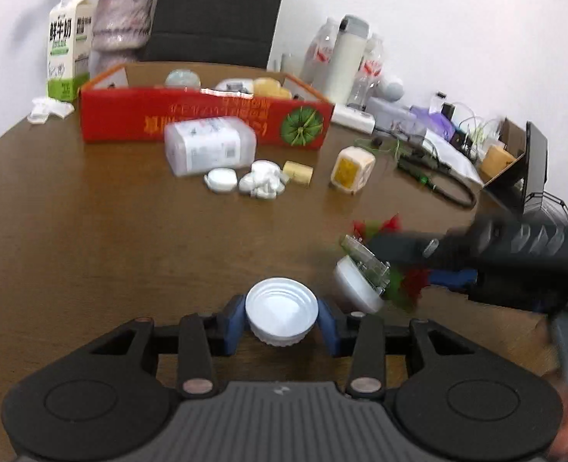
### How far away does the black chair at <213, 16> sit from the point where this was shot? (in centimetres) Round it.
around 44 centimetres

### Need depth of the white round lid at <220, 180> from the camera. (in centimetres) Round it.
around 26 centimetres

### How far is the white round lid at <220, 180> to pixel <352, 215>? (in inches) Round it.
around 5 inches

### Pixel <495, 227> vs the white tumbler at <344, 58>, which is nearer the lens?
pixel <495, 227>

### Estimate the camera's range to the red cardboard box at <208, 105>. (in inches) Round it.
around 12 inches

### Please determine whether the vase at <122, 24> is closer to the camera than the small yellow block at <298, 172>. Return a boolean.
false

